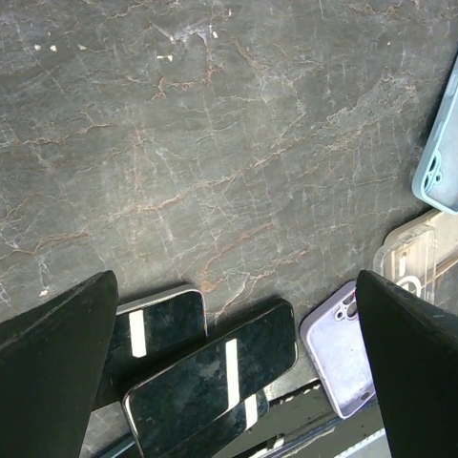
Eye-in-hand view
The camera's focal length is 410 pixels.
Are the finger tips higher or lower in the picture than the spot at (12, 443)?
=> higher
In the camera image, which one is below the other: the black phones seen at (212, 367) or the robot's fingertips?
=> the black phones seen at (212, 367)
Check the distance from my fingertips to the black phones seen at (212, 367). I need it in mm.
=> approx. 173 millimeters
